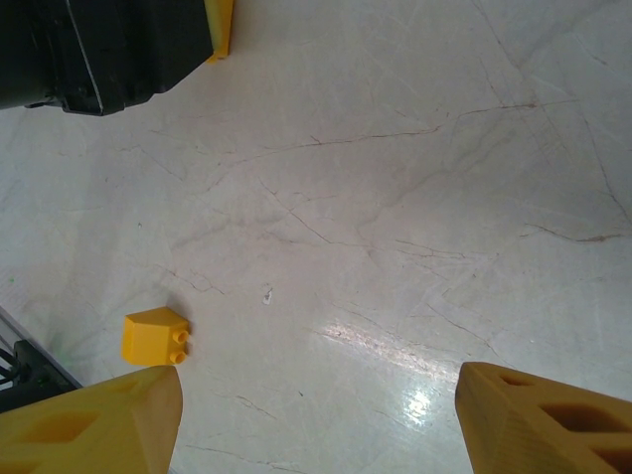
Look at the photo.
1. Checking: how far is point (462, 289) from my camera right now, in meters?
I'd say 0.165 meters.
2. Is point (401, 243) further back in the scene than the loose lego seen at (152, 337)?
No
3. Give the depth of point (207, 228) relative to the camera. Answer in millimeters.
255 millimeters, roughly.
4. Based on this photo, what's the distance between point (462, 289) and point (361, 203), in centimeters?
Best guess: 6.1 centimeters.
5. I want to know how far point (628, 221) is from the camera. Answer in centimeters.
13.2 centimeters or so.
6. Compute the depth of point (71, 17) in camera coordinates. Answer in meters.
0.132 meters, roughly.
